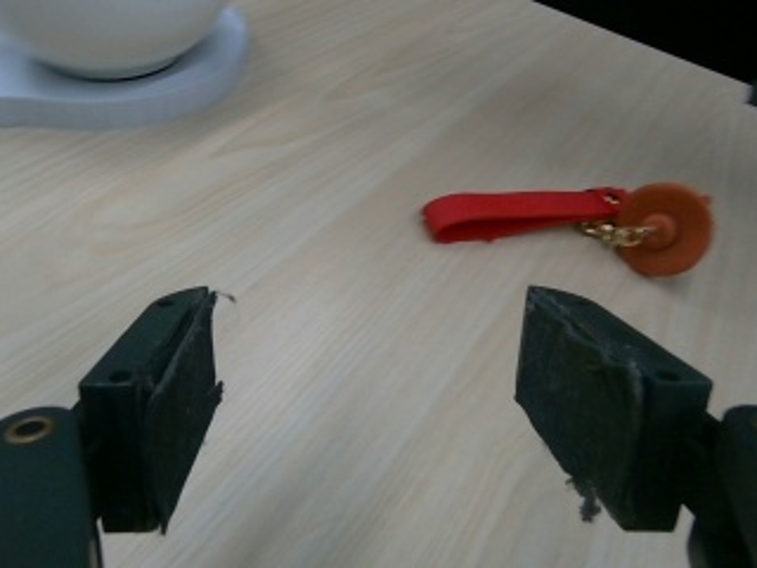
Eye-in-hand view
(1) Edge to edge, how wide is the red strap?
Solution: 0.7 inches.
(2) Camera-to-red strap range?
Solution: 8.9 inches.
